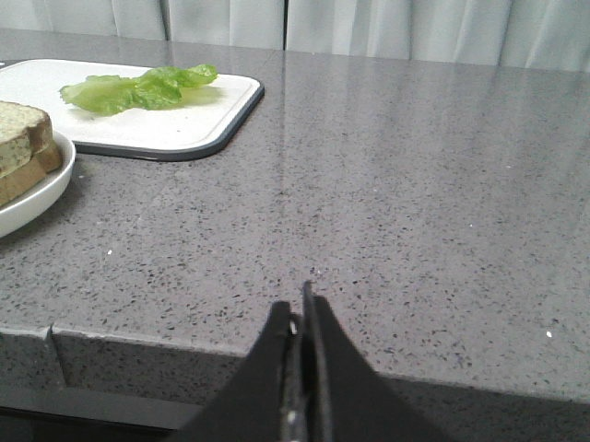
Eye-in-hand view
(1) My camera shows the lettuce seen at (105, 94); should I move up or down in this frame to point straight at it? Tell me briefly.
Solution: Up, in the camera frame.
(2) Suppose you drive the end effector forward by 40 cm. Would you still come up short of the bread seen at (29, 152)?
Solution: Nope
(3) left or right for the plate seen at (25, 207)
Tell me briefly.
Solution: Left, judging by the image.
(4) Project the fingertip-to-lettuce seen at (105, 94) vector onto the approach axis: how long is it? A rough figure will do. Tell me briefly.
Solution: 33 cm more.
(5) Along the line the hand is pointing, how far ahead of the fingertips does the plate seen at (25, 207) lie? A rough figure will do. Tell me briefly.
Solution: 14 cm forward.
